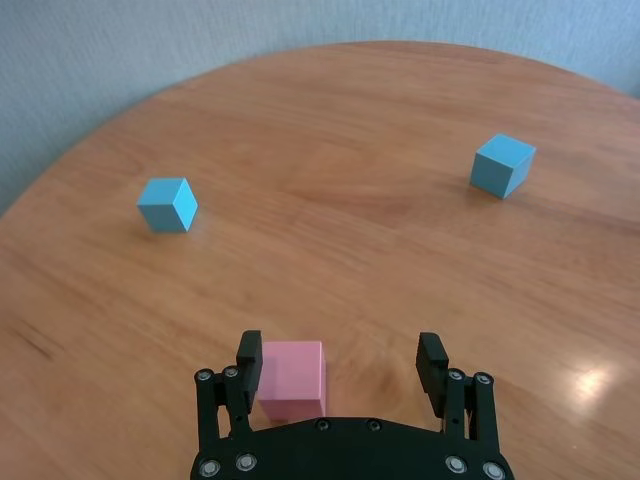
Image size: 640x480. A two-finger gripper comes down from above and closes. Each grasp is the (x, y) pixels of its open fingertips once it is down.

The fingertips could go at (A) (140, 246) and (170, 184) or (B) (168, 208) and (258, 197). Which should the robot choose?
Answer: A

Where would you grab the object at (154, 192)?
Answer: [[125, 235], [218, 208]]

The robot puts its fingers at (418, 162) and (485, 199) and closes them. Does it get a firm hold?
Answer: No

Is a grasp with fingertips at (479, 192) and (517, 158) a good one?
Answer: Yes

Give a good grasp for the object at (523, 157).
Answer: [[463, 158], [539, 192]]

